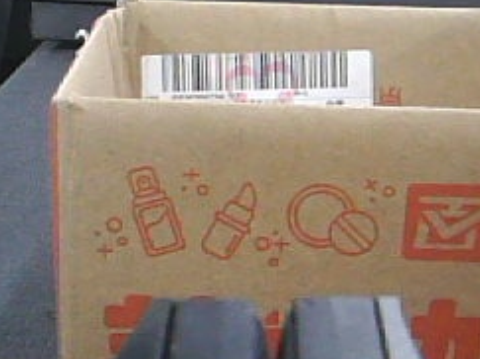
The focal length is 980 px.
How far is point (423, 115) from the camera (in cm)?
25.8
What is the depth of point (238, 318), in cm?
9.5
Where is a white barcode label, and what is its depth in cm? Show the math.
Position in the image: (324, 77)
Edges: (143, 77), (372, 77)
Apparent span = 372 - 143 = 229 px
Physical span ≈ 9.5 cm
Depth = focal length × physical span / apparent span = 980 × 9.5 / 229 = 40.7 cm
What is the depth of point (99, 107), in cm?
25.7
